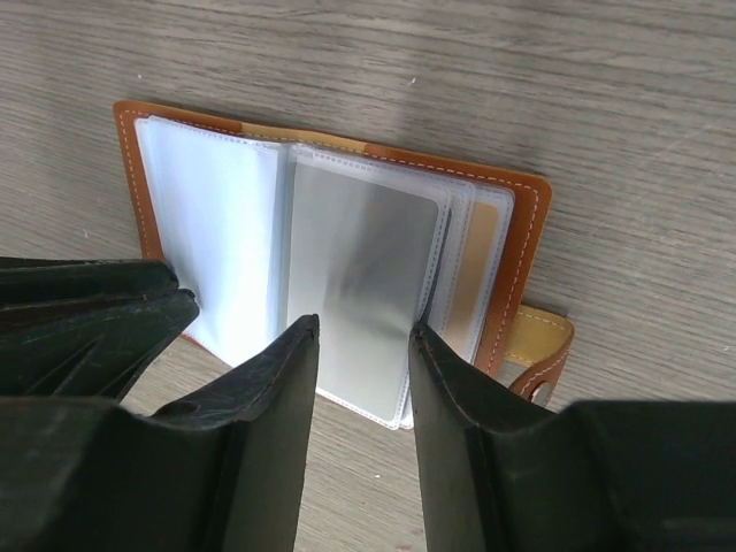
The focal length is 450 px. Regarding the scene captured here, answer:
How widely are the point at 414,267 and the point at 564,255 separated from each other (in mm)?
45

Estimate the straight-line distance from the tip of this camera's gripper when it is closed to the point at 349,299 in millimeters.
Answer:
12

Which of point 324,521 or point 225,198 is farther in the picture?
point 324,521

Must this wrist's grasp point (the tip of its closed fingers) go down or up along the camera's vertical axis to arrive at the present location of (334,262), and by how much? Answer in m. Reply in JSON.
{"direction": "up", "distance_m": 0.022}

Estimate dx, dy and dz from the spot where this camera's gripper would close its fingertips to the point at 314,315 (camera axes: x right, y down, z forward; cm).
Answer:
(-1.6, -0.4, 0.4)

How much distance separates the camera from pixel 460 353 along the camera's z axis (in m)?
0.153

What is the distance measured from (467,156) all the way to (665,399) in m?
0.098

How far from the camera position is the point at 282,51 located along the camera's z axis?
143mm

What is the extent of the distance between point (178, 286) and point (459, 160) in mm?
129

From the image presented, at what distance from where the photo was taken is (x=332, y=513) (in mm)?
221

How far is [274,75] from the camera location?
0.483ft

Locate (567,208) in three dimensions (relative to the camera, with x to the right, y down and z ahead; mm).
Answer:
(57, -19, 130)

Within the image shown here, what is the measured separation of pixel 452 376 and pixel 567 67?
0.086m

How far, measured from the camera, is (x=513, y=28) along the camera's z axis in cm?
11.8

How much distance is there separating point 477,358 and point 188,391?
0.151m

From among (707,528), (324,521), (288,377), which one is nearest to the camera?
(707,528)

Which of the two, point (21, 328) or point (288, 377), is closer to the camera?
point (288, 377)

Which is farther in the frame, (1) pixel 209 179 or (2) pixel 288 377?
(1) pixel 209 179

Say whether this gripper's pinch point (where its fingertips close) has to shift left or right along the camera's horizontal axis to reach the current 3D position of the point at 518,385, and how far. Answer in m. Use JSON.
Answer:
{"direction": "right", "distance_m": 0.051}

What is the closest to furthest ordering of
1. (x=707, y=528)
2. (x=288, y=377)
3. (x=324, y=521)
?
1. (x=707, y=528)
2. (x=288, y=377)
3. (x=324, y=521)

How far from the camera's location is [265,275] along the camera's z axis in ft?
0.536

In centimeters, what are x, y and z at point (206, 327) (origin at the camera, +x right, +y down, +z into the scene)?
(-7.0, 2.2, 19.3)

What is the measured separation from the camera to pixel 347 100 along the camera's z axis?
5.57 inches

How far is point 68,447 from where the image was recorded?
0.108 ft

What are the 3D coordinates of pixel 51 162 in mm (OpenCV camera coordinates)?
(-144, -51, 202)

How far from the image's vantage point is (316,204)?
0.147 meters

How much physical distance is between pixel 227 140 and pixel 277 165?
0.067 feet
